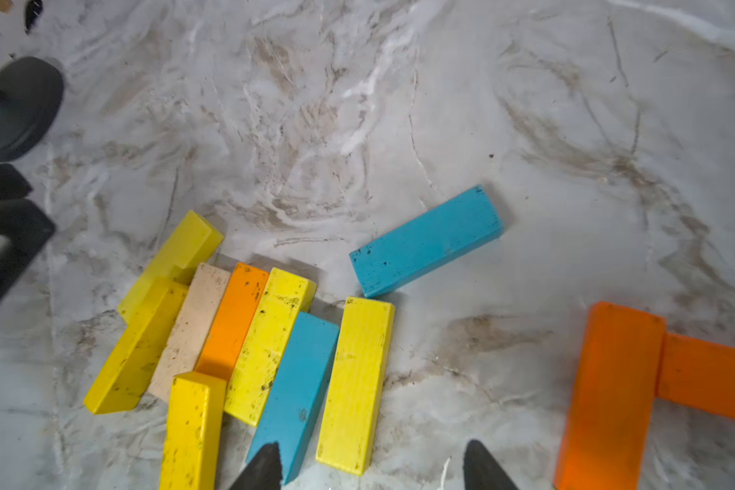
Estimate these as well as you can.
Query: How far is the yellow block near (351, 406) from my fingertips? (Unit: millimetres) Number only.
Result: 94
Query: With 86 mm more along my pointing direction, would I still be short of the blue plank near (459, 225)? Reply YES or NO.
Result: YES
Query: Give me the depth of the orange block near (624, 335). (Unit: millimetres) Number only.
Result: 161
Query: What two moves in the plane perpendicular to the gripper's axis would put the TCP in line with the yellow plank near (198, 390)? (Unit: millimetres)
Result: 105 left, 57 down
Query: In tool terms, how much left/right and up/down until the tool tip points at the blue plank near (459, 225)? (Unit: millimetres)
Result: 49 right, 25 up
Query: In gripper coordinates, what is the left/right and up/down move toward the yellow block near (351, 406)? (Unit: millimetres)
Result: 13 left, 59 down
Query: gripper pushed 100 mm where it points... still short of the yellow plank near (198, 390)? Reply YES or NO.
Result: NO
